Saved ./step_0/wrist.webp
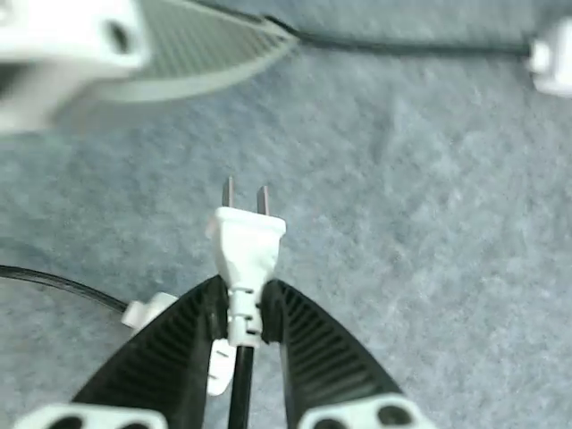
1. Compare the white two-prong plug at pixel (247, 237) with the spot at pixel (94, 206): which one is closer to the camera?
white two-prong plug at pixel (247, 237)
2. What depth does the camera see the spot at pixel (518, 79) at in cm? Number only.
21.9
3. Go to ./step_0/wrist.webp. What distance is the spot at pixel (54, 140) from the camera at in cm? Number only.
20.1
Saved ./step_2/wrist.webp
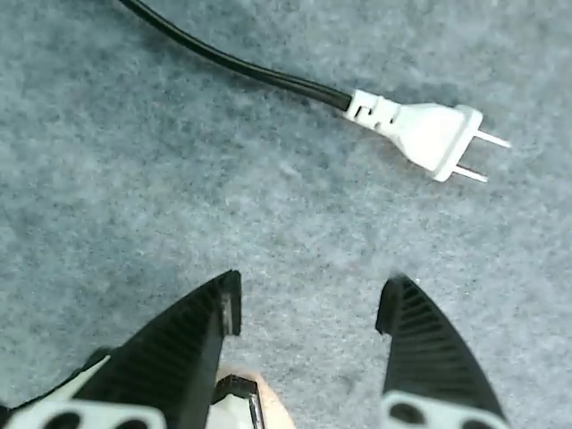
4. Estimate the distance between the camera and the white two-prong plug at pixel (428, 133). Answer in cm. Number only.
12.8
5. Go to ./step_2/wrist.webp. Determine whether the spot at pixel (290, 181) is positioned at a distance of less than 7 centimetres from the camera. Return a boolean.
False
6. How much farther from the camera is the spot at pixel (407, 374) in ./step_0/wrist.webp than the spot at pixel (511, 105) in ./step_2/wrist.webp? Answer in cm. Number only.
9.1
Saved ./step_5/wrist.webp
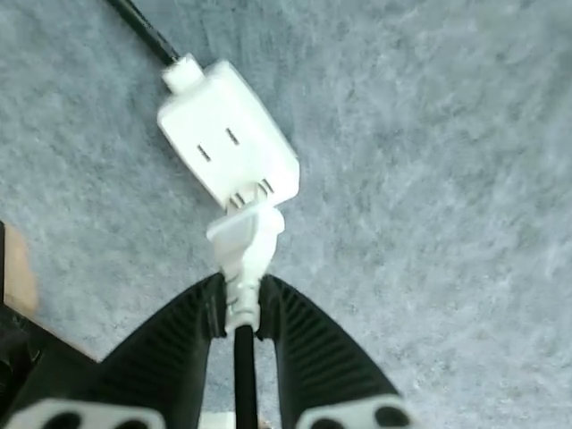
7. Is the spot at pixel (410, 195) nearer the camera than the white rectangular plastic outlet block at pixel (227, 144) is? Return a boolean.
False
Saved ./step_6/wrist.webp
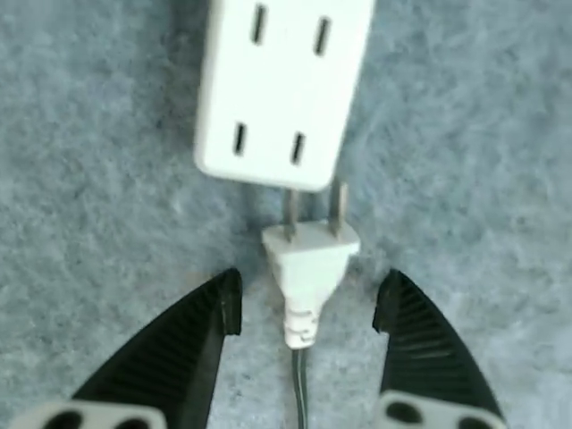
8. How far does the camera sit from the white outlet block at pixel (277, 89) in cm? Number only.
8.8
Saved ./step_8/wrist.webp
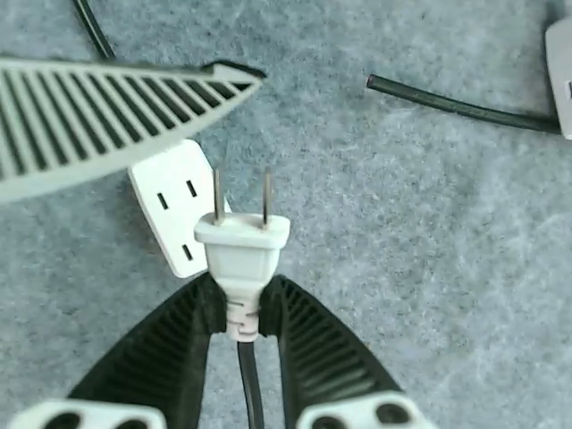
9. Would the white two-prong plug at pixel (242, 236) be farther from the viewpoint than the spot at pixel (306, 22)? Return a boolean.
False
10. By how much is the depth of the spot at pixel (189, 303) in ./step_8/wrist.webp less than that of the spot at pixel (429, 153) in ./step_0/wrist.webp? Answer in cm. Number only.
10.7
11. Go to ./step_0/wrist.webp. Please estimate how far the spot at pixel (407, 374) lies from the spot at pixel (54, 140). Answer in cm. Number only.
22.3
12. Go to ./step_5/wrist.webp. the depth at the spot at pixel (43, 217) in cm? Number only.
18.7
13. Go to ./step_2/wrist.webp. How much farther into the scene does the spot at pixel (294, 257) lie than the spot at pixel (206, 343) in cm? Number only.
5.9
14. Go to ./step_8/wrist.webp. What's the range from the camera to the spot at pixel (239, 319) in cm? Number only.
12.5
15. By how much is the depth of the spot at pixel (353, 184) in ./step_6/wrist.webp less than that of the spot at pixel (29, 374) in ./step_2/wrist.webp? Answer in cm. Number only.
4.9
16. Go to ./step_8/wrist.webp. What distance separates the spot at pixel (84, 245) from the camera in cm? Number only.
18.8
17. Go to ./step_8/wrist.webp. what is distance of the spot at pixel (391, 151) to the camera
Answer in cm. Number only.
19.5
